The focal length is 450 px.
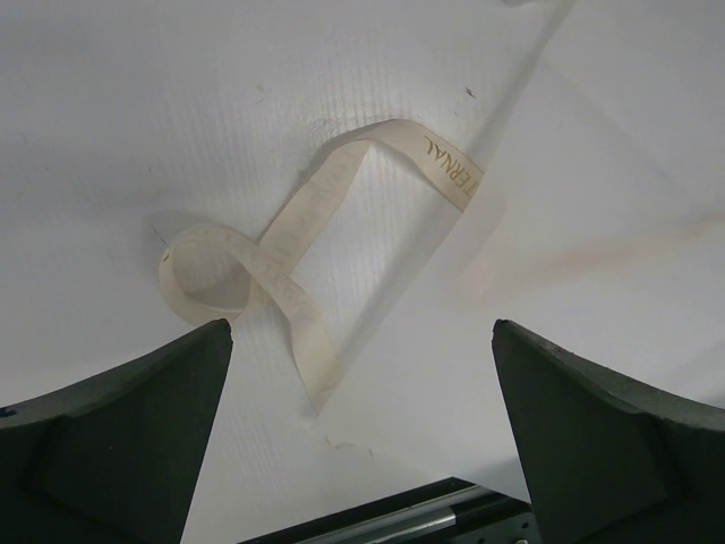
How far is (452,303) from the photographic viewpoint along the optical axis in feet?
0.938

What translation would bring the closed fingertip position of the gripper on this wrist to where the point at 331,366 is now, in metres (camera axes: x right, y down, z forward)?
(-0.019, 0.038, 0.129)

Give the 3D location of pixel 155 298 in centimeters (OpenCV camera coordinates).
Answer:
(-11.3, 1.0, 23.8)

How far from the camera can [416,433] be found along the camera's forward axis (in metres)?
0.314

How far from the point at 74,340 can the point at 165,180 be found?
0.100 metres

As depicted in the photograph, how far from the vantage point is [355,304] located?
26.9 centimetres

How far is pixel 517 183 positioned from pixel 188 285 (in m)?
0.199

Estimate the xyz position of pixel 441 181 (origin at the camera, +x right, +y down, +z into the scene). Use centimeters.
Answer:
(4.4, -5.6, 25.6)

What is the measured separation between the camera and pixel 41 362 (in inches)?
9.23

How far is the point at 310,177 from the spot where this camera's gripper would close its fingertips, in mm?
117

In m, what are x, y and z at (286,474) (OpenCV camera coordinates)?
(-0.053, 0.131, 0.298)

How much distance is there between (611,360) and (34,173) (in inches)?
15.16

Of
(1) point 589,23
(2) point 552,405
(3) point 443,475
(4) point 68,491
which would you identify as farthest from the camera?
(3) point 443,475

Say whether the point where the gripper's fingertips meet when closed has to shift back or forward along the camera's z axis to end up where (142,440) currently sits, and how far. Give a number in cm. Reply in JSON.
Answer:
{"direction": "back", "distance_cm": 5.8}

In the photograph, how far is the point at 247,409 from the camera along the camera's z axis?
0.275 metres

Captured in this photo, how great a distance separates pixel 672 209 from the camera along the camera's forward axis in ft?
0.998

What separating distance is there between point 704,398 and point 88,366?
472 mm

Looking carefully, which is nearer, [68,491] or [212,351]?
[68,491]

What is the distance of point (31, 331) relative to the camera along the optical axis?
228 millimetres

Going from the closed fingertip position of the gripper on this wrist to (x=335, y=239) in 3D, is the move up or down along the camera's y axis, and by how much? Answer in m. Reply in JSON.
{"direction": "up", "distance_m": 0.039}

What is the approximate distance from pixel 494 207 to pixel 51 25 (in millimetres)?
238

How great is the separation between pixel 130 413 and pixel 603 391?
0.092 metres

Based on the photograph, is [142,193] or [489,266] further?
[489,266]

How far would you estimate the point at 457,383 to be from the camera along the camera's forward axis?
1.012 feet

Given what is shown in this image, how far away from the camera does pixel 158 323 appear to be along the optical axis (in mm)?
243

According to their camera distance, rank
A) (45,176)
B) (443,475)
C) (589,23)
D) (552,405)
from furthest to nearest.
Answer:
1. (443,475)
2. (589,23)
3. (45,176)
4. (552,405)

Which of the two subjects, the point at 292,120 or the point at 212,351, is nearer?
the point at 212,351
